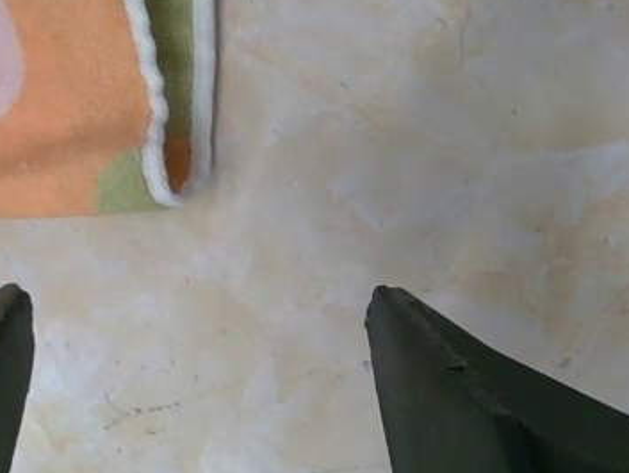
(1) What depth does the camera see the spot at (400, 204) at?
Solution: Seen from the camera, the spot at (400, 204) lies at a depth of 0.203 meters.
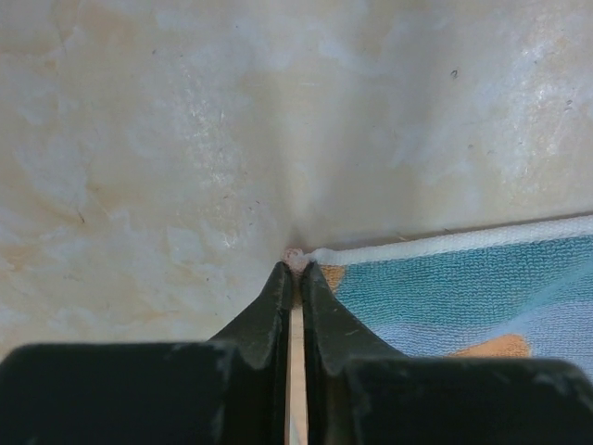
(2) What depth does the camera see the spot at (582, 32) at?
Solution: Seen from the camera, the spot at (582, 32) lies at a depth of 0.103 meters.
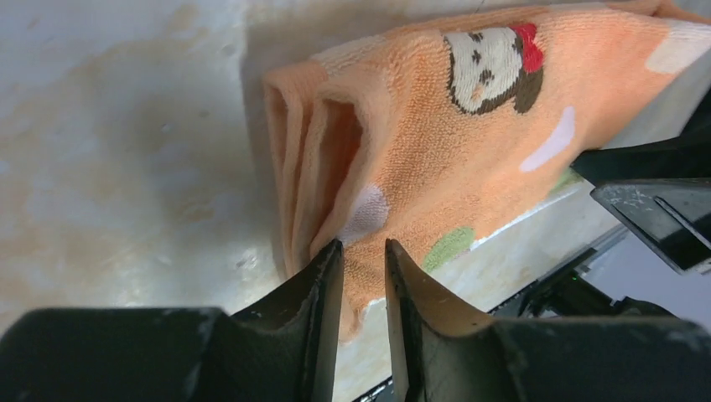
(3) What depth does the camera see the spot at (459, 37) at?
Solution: Seen from the camera, the spot at (459, 37) lies at a depth of 0.107 meters.
